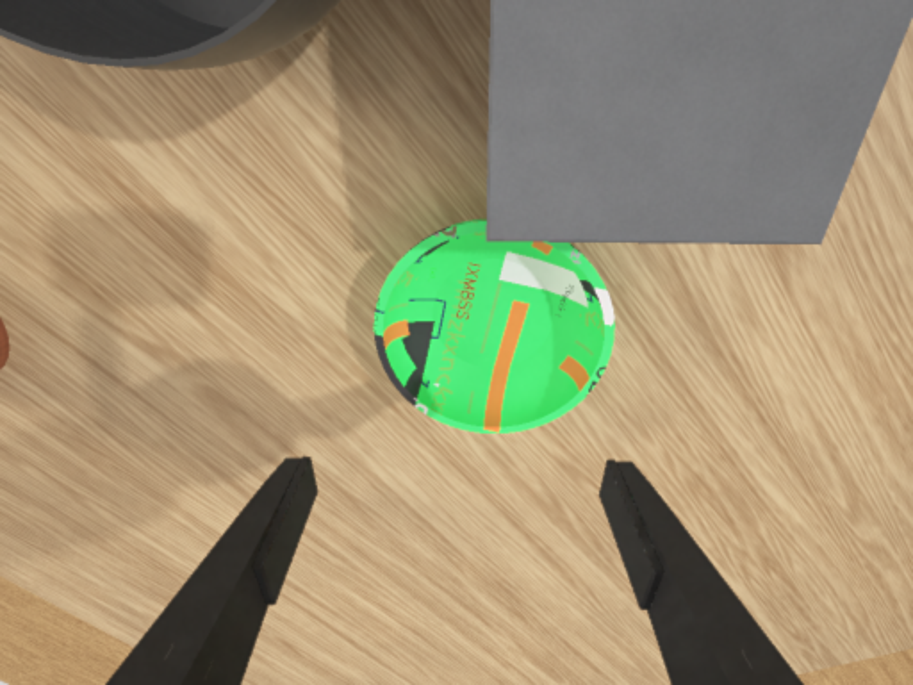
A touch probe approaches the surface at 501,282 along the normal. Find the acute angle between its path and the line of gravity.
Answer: 0°
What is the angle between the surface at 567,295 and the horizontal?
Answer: 35°
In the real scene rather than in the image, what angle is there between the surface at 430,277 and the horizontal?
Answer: 33°
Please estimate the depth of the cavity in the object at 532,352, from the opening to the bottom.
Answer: 2.4 centimeters
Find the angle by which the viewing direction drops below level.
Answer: 61°
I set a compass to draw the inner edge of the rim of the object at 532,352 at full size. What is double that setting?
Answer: 9.2 centimeters
